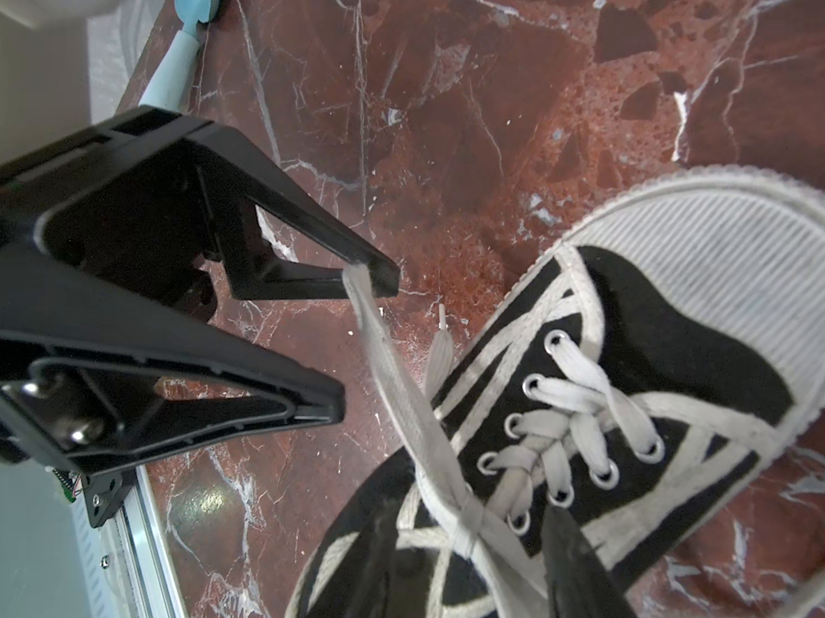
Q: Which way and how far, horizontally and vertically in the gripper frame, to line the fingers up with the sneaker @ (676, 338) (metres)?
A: It's 0.065 m to the right and 0.027 m up in the gripper's frame.
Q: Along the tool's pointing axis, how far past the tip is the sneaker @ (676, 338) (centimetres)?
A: Roughly 3.6 cm.
